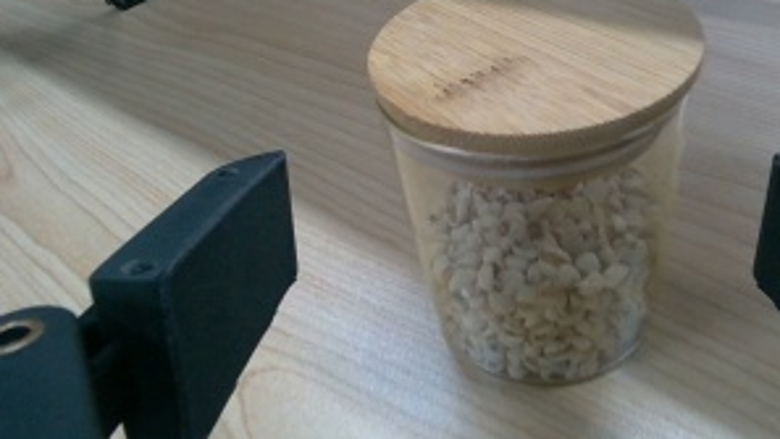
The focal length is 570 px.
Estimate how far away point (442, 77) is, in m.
0.108
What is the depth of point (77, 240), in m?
0.207
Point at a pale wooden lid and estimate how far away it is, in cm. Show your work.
Pixel: (539, 59)
Edges: (368, 63), (699, 63)
Apparent size = 699 - 368 = 331 px
Actual size ~ 6.3 cm
Depth = focal length * actual size / apparent size = 570 * 6.3 / 331 = 10.8 cm
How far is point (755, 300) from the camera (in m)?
0.155
